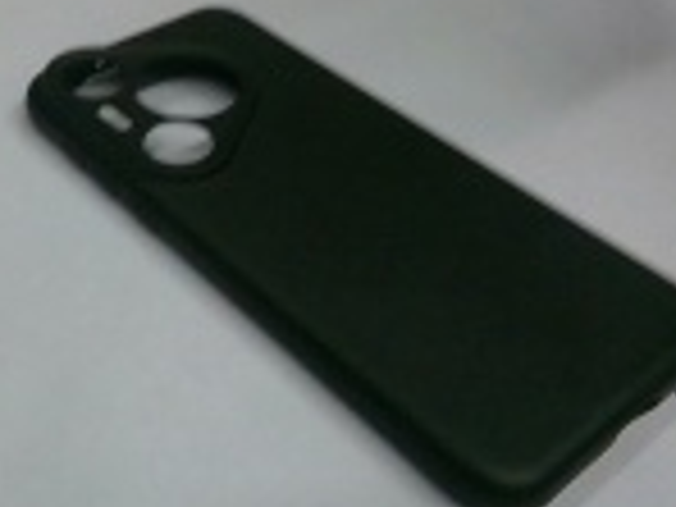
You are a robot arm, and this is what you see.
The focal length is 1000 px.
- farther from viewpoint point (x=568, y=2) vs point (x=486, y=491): point (x=568, y=2)
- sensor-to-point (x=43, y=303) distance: 0.217m
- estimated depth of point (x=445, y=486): 0.199m
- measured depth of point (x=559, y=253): 0.240m
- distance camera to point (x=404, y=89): 0.296m
